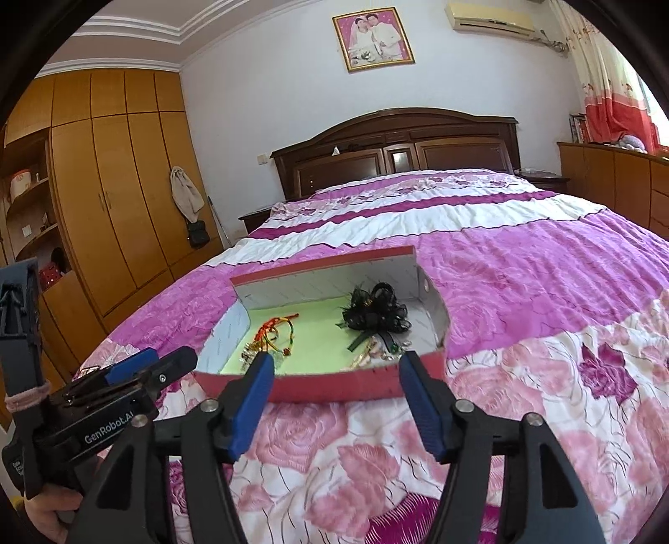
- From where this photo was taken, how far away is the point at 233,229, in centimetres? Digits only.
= 242.9
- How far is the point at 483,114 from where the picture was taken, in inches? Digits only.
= 55.5
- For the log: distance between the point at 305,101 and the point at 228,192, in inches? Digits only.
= 44.6
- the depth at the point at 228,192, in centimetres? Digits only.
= 223.6
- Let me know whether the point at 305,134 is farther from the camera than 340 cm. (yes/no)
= No
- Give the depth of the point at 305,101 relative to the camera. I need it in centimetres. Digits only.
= 168.6
